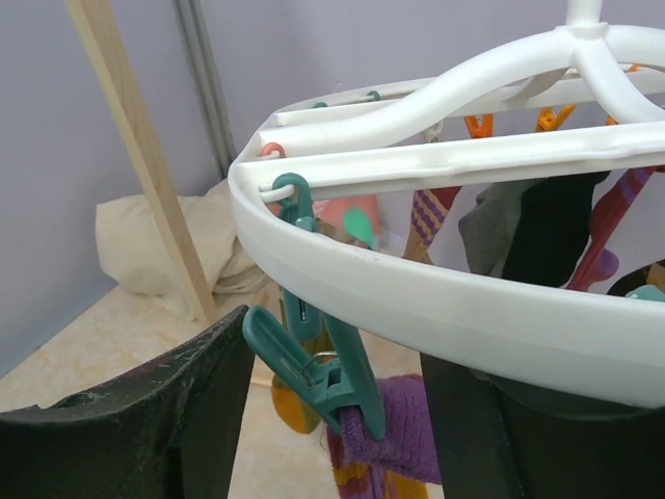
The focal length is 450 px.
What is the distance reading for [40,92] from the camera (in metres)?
0.588

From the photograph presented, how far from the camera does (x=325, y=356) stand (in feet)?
0.491

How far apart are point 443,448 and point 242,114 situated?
0.784m

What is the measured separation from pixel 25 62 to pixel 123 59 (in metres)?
0.353

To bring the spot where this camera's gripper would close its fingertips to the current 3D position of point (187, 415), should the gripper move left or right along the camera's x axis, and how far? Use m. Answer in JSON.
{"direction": "left", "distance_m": 0.029}

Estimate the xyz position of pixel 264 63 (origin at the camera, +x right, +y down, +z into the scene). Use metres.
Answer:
(-0.107, -0.293, 0.714)

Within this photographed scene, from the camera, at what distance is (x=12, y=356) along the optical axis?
0.669 metres

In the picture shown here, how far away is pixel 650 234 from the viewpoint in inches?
20.98

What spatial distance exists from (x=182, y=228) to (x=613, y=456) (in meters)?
0.421

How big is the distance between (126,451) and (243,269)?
634mm

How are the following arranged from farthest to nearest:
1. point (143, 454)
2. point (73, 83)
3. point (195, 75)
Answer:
point (195, 75), point (73, 83), point (143, 454)

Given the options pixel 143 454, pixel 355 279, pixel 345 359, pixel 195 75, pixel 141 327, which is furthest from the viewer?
pixel 195 75

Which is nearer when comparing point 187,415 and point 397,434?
point 187,415

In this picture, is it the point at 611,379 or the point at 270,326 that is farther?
the point at 270,326

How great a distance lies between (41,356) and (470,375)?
2.410ft

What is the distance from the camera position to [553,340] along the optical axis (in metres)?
0.078

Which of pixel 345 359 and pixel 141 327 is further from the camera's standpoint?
pixel 141 327

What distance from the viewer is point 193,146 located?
32.99 inches

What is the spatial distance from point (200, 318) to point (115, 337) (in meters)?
0.246

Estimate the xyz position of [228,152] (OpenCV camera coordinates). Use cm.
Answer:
(-20.3, -19.0, 88.8)

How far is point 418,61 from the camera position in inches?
22.58

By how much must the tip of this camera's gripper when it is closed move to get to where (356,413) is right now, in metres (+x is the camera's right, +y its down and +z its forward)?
(0.006, 0.033, 0.000)

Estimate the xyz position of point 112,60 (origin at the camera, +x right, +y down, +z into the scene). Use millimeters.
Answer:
(-147, -126, 305)

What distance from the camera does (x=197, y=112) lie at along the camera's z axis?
0.814m

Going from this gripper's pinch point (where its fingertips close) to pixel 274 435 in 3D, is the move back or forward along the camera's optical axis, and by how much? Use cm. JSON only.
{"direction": "forward", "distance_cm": 41.5}

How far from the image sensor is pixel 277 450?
0.550 m

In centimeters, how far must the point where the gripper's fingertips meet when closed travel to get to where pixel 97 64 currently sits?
26.1
